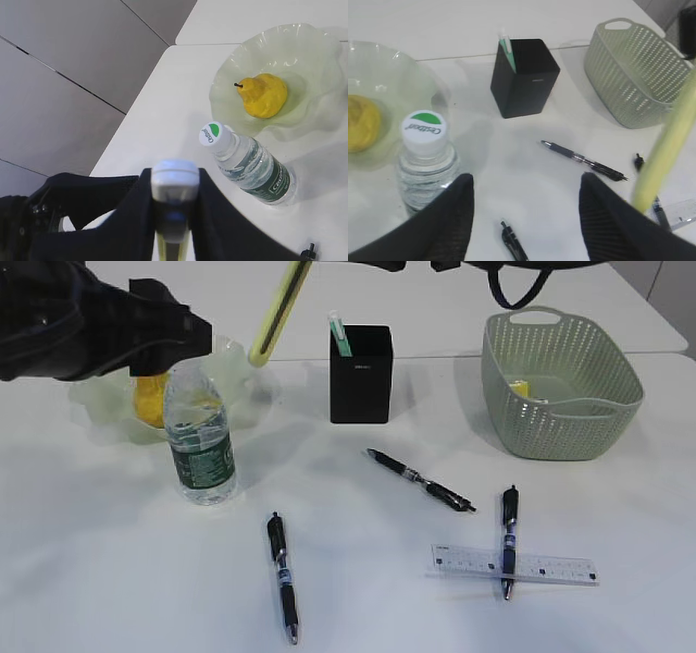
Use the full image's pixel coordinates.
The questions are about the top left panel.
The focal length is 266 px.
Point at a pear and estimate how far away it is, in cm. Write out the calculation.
Pixel: (263, 95)
Edge pixels: (243, 102), (287, 90)
Span in pixels = √((287 − 243)² + (102 − 90)²) = 46 px
Physical span ≈ 7.1 cm
Distance from the camera = focal length × physical span / span in pixels = 266 × 7.1 / 46 = 41.1 cm
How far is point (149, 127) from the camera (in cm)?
70.0
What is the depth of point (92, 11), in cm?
110.8
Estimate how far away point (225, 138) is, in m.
0.285
